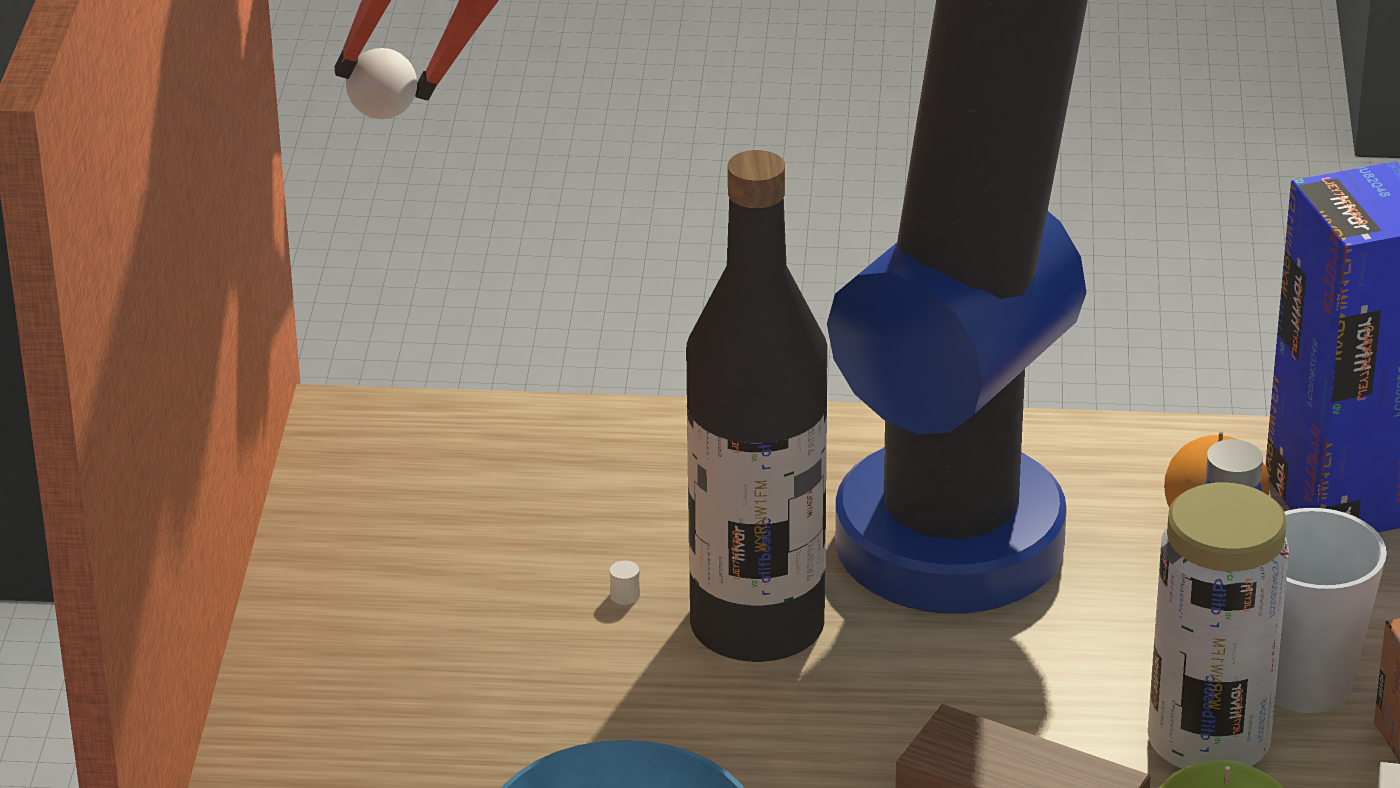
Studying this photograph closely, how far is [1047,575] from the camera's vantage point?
7.340ft

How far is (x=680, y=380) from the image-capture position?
11.697ft

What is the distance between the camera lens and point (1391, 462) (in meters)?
2.252

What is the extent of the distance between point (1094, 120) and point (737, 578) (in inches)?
72.67

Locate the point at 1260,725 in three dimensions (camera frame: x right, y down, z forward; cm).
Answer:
(29.8, 17.6, 209.2)

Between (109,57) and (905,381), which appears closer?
(109,57)

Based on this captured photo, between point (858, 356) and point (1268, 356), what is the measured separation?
148.7 centimetres

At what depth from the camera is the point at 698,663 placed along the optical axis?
219.0 centimetres

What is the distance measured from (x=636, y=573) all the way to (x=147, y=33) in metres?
0.464

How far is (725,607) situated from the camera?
2.174m

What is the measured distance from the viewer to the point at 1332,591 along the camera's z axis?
6.849 feet

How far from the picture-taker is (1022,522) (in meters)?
2.235

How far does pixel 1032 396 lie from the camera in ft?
11.612

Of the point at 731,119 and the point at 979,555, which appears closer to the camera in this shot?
the point at 979,555

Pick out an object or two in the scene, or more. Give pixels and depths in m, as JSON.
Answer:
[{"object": "cup", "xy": [1325, 606], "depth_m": 2.095}, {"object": "ball", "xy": [382, 84], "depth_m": 2.349}]

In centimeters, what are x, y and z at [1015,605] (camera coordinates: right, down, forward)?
(17.8, 12.0, 222.9)

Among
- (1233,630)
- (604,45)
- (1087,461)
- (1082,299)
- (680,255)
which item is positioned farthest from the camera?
(604,45)

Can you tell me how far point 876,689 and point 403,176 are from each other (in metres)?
1.769
